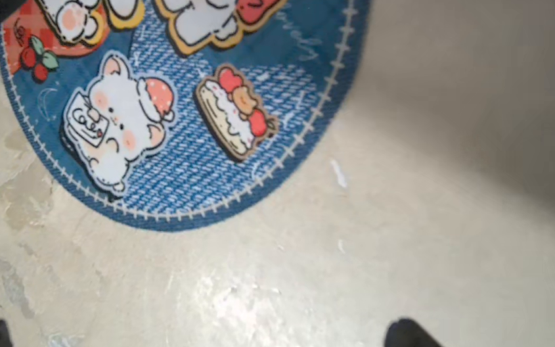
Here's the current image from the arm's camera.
What is the depth value of the surface at (170,60)? Tell me briefly. 17.4cm.
Is the surface at (257,325) more than 32cm from where the picture was taken? Return a boolean. false
So how far away from us is the surface at (124,173) in this picture? Tell me briefly. That's 18.9cm.
checking depth order, the surface at (84,343) or the surface at (175,64) nearer the camera? Tell me briefly. The surface at (175,64) sits closer.
From the camera's point of view, is the surface at (144,236) more than 40cm away? Return a boolean. false
